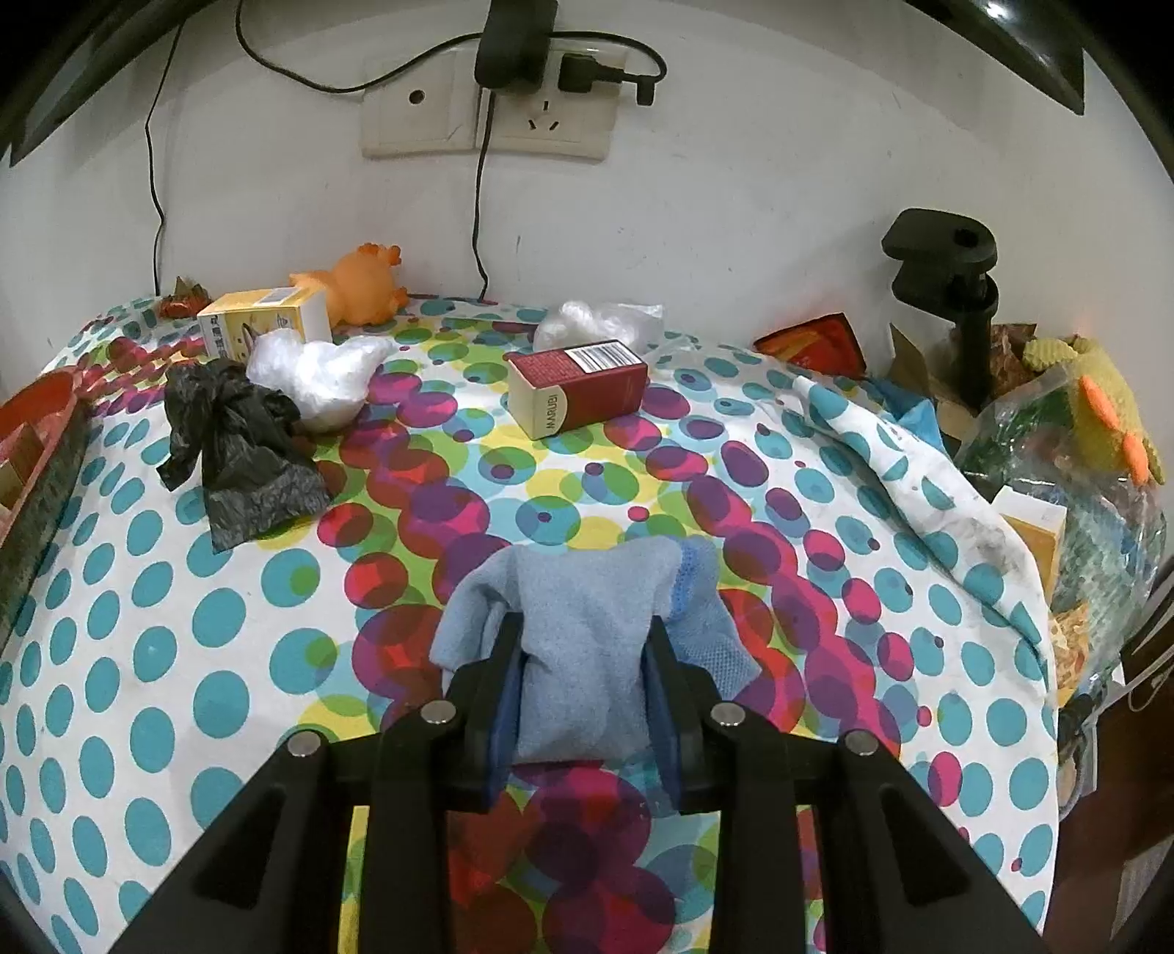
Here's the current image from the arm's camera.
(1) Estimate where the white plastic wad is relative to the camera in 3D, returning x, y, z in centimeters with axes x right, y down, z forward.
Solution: (-11.2, -5.8, 16.9)
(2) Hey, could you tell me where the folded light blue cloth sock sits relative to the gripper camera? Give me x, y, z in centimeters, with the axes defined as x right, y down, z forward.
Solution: (0.2, 2.9, 10.4)
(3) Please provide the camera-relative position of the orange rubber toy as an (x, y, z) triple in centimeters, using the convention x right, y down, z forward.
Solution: (-13.8, -13.9, 24.0)
